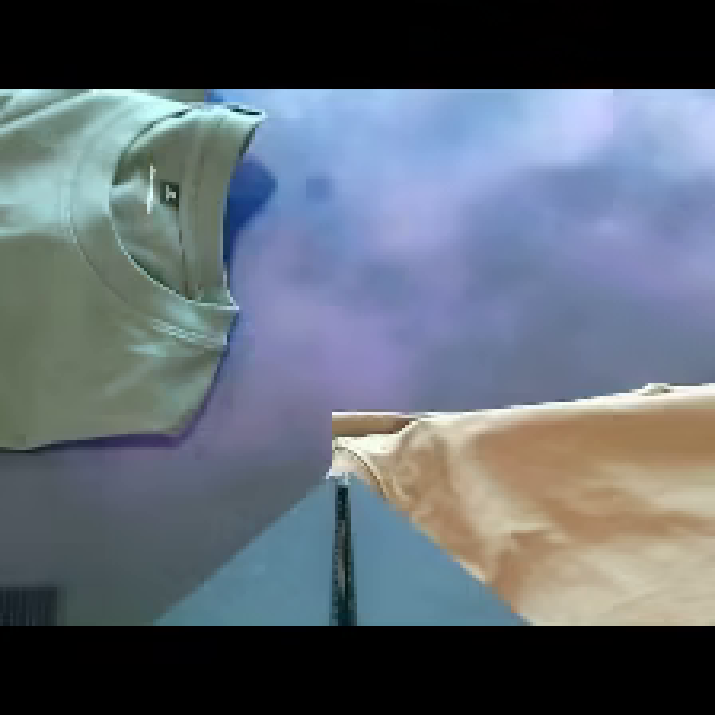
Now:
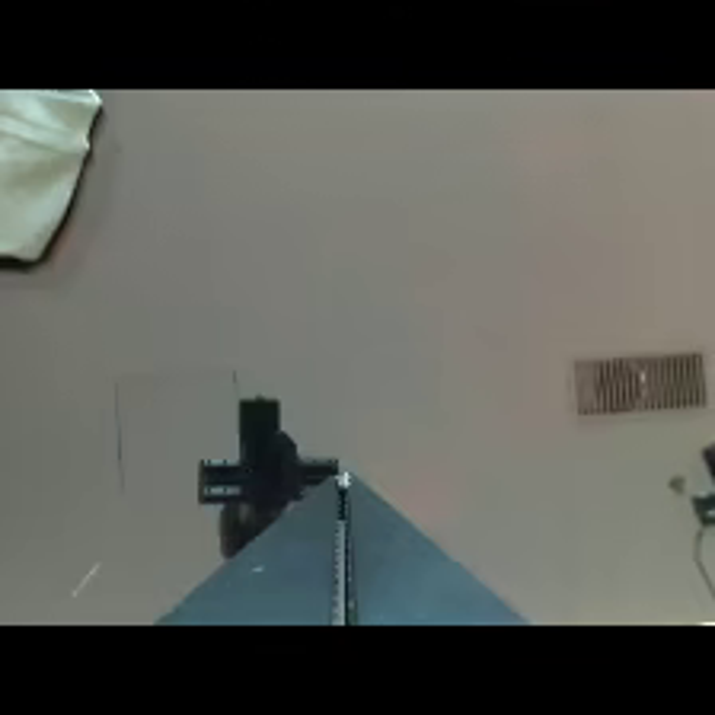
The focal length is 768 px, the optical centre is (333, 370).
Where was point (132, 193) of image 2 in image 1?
[262, 382]
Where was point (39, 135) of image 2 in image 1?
[190, 336]
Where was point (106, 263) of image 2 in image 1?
[237, 441]
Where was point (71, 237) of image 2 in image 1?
[209, 419]
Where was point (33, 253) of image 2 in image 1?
[177, 432]
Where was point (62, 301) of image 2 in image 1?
[198, 473]
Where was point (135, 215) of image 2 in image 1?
[263, 401]
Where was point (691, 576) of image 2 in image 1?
out of view
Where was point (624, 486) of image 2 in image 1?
out of view
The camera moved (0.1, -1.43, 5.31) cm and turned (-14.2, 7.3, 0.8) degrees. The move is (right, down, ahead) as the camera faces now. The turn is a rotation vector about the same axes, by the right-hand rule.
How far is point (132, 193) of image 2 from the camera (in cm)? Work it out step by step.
In image 1: (262, 382)
Lens distortion: small
Without the rotation = (262, 382) rotated by (14.2, -7.3, -0.8) degrees = (156, 188)
Shift in x = 156 - 132 = 24 px
Pixels from centre = 156 - 333 = -177 px
Depth = (focal length * move right - pixels from centre * move ahead) / shift = (768 * 0.1 - (-177) * 5.31) / 24 = (76.8 - (-939.87)) / 24 = 1016.67 / 24 = 42.4 cm
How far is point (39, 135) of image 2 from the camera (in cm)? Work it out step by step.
In image 1: (190, 336)
Lens distortion: small
Without the rotation = (190, 336) rotated by (14.2, -7.3, -0.8) degrees = (75, 137)
Shift in x = 75 - 39 = 36 px
Pixels from centre = 75 - 333 = -258 px
Depth = (focal length * move right - pixels from centre * move ahead) / shift = (768 * 0.1 - (-258) * 5.31) / 36 = (76.8 - (-1369.98)) / 36 = 1446.78 / 36 = 40.2 cm
